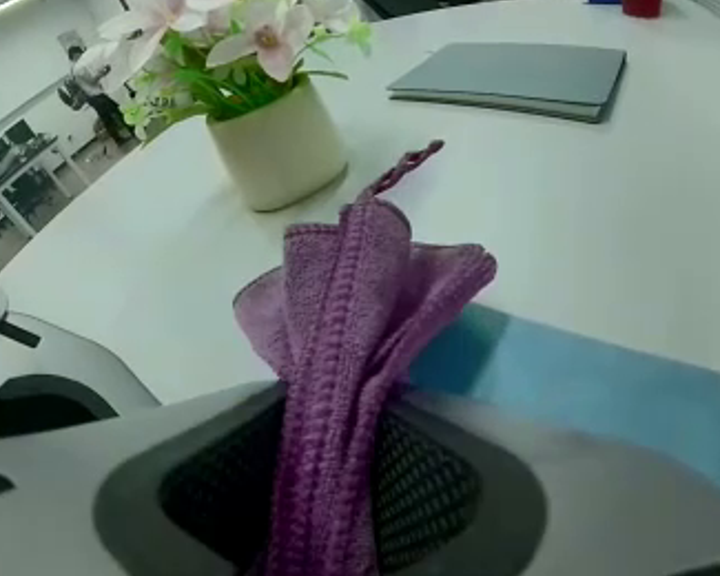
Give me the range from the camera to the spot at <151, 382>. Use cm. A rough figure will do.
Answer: 18 centimeters
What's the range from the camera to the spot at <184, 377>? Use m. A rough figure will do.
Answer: 0.17 meters
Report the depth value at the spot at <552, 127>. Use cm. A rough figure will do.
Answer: 22 centimeters
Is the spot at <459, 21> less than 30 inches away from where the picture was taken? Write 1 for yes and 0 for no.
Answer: 1
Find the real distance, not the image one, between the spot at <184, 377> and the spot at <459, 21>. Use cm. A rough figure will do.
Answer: 66 centimeters
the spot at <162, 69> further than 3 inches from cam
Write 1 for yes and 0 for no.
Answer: 1
